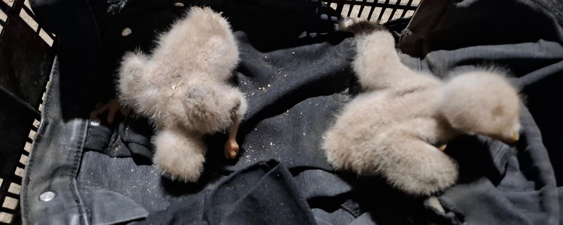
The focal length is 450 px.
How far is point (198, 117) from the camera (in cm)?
38.7
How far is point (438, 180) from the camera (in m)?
0.344
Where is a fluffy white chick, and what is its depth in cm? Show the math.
Location: (414, 116)
Opposite edges: (337, 116), (517, 117)
Size in the image = sqrt((517 - 337)**2 + (117 - 116)**2) = 180 px
True size ~ 14.5 cm
Distance from the camera = focal length * true size / size in the image = 450 * 14.5 / 180 = 36.2 cm
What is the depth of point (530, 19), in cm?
36.7
